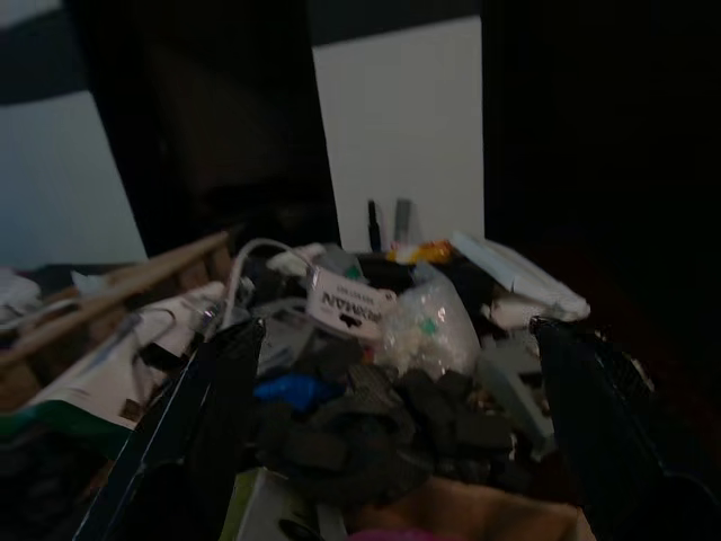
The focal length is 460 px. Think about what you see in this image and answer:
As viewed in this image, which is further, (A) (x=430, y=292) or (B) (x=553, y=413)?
(A) (x=430, y=292)

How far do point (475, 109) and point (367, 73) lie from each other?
0.201 meters

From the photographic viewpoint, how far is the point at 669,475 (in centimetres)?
6.3

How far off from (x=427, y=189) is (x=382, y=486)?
2.140 feet

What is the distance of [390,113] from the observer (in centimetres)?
81.6

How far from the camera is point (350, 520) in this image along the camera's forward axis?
0.278 metres

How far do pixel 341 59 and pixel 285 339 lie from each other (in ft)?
2.026

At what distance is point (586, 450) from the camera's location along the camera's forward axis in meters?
0.082

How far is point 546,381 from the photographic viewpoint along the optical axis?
10.4 cm

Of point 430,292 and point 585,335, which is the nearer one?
point 585,335

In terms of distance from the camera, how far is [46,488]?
1.113 ft

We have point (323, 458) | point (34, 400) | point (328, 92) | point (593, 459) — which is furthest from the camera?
point (328, 92)

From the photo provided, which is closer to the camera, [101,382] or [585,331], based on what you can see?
[585,331]

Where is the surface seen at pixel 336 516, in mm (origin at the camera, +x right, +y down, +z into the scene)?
(-13, 146, 263)

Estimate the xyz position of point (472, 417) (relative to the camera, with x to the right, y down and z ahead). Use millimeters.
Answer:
(73, 98, 293)

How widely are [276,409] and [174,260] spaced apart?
28.8 centimetres

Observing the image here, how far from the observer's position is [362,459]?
0.262 m

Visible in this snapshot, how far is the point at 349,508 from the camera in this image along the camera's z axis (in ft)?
0.908

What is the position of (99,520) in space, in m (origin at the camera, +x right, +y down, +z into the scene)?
(-0.034, 0.034, 0.060)

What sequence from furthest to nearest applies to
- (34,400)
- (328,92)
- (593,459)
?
(328,92) → (34,400) → (593,459)

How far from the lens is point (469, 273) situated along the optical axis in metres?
0.558

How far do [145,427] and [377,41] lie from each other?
0.821 m
